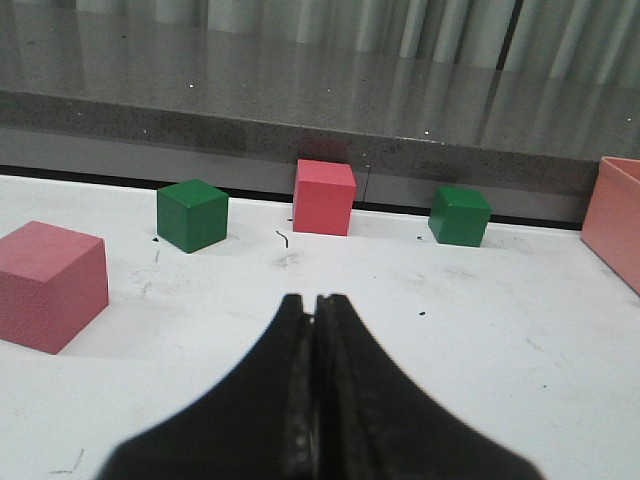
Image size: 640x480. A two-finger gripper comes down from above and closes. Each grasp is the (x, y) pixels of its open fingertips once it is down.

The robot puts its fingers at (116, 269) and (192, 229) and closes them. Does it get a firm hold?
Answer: No

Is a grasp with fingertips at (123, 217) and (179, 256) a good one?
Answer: No

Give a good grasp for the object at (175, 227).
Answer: [[166, 242], [229, 209]]

